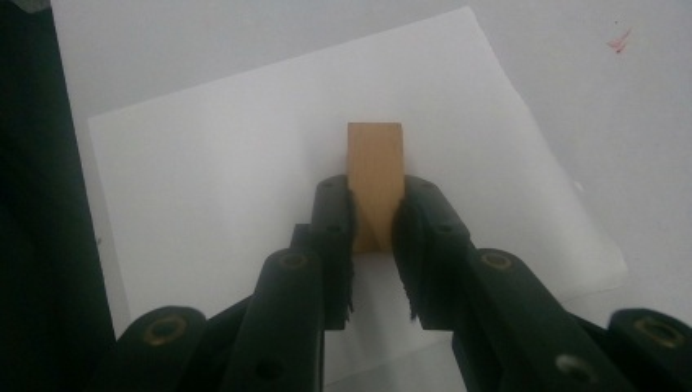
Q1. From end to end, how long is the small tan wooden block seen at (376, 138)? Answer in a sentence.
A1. I'd put the small tan wooden block seen at (376, 138) at 3.3 centimetres.

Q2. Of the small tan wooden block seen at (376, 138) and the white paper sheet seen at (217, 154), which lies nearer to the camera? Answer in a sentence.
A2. Pretty sure it's the small tan wooden block.

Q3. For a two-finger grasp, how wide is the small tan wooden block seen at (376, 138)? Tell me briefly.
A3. Something like 1.4 centimetres.

